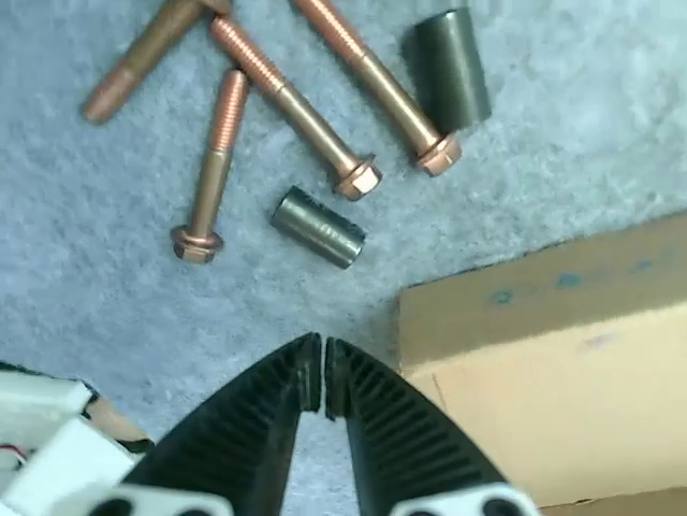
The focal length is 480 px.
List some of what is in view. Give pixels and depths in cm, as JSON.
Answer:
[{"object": "sleeve", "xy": [319, 228], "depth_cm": 17.6}]

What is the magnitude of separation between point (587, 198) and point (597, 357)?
71 millimetres

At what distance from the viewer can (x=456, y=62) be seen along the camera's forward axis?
0.15 meters

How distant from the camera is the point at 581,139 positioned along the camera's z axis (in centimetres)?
17.0

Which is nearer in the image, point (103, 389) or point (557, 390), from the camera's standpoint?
point (557, 390)

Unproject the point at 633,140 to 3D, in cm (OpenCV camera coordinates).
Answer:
(9.7, -4.1, 16.9)

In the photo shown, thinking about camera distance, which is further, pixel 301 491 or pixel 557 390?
pixel 301 491

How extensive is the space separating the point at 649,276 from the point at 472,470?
0.10 metres

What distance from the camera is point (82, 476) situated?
0.22m

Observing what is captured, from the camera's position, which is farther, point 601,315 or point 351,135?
point 351,135

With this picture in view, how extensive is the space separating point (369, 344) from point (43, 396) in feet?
0.51

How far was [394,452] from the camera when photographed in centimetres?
8.9

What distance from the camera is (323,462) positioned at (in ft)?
0.82

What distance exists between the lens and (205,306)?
0.692 feet

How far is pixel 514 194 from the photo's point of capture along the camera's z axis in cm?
18.0

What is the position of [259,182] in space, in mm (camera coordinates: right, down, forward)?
(-37, -29, 184)

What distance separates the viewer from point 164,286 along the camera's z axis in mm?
207

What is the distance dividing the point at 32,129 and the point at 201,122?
2.55 inches
